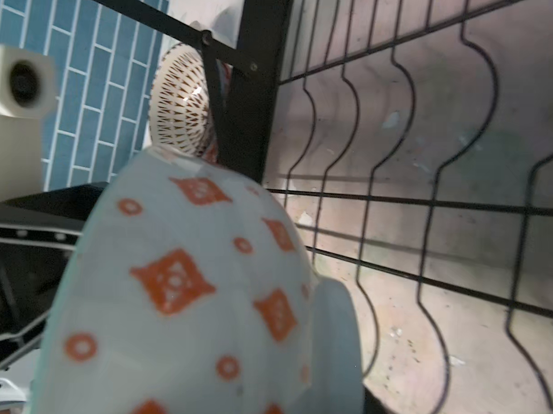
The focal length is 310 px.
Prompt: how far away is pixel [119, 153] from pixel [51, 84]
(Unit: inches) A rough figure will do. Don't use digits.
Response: Twenty-two inches.

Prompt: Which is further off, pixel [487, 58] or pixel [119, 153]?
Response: Pixel [119, 153].

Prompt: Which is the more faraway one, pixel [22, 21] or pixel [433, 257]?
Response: Pixel [22, 21].

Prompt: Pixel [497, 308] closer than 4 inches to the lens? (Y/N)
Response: N.

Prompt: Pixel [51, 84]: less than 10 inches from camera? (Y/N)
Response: Y.

